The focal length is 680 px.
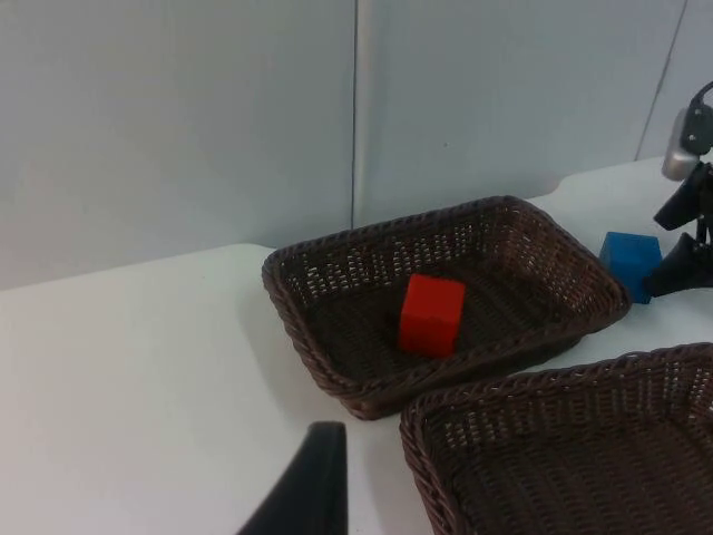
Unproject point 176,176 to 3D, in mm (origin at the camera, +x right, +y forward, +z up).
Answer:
(-177, 656, 100)

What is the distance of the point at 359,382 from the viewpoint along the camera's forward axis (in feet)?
1.64

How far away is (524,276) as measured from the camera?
0.68 metres

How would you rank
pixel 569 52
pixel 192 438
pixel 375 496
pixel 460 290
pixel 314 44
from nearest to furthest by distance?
pixel 375 496 → pixel 192 438 → pixel 460 290 → pixel 314 44 → pixel 569 52

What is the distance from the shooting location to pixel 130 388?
22.79 inches

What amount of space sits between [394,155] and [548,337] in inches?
11.27

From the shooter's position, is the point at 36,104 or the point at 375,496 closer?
the point at 375,496

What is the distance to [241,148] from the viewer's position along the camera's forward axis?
664mm

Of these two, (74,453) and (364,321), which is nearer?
(74,453)

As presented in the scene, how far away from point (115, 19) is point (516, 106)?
42.7 centimetres

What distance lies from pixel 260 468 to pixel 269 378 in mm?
90

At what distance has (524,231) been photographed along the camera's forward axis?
68.5cm

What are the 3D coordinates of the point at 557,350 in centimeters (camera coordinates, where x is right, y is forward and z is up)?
(17.0, 59.5, -6.0)

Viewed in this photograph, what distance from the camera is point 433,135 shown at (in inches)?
29.29

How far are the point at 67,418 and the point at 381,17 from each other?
443mm

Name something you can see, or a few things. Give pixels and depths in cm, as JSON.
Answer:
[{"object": "blue cube", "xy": [630, 259], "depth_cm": 66.2}, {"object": "red cube", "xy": [431, 313], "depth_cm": 56.4}]

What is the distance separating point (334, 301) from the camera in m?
0.65

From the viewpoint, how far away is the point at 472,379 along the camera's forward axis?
0.54 meters
